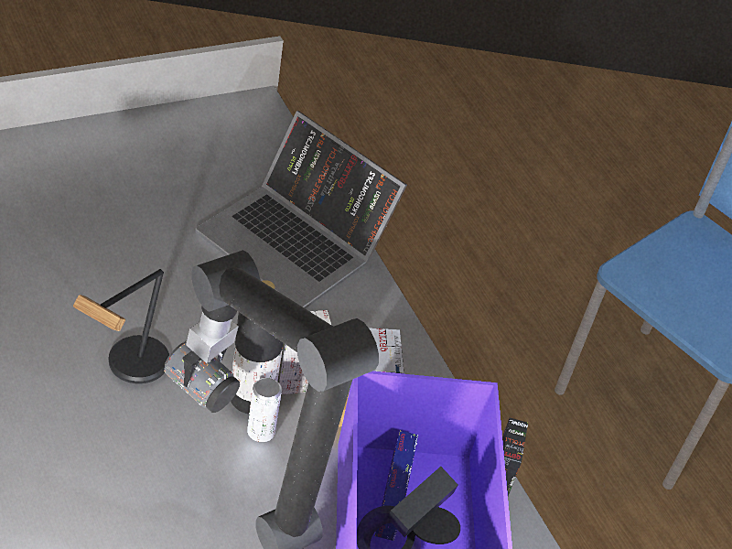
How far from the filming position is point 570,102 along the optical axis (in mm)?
4330

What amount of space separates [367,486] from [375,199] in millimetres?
667

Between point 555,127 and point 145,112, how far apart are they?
170.1 cm

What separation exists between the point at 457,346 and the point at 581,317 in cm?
40.3

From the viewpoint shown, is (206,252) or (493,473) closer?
(493,473)

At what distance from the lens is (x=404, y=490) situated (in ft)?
7.265

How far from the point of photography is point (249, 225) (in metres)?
2.747

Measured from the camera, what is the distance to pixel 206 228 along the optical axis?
2723 millimetres

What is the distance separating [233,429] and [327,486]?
21.2cm

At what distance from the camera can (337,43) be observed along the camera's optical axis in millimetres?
4377

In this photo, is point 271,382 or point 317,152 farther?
point 317,152

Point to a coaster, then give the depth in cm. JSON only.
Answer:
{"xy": [438, 527], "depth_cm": 211.2}

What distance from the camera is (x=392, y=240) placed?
372.2cm

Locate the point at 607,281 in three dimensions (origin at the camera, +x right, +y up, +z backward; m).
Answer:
(0.589, -0.017, -3.063)

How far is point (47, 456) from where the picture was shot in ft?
7.455

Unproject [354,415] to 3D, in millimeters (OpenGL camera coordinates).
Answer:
(-20, -243, -2158)

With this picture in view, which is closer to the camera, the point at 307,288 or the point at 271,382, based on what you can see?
the point at 271,382

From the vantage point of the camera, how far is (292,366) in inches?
94.15

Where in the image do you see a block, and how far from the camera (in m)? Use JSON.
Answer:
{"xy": [422, 501], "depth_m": 2.059}
